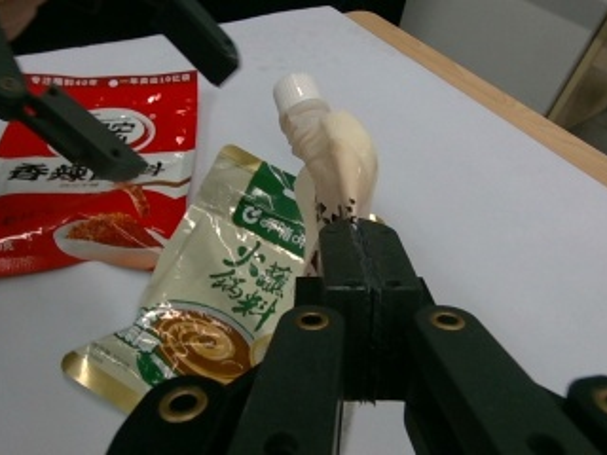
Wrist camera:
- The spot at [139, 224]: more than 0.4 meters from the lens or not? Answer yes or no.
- no
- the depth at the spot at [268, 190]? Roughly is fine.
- 28 centimeters
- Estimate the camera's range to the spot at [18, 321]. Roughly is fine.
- 24 centimeters
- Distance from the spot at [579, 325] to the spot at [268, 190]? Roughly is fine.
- 23 centimeters
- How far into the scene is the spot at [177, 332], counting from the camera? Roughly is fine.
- 22 centimeters
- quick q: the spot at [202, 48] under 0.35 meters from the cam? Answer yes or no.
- yes
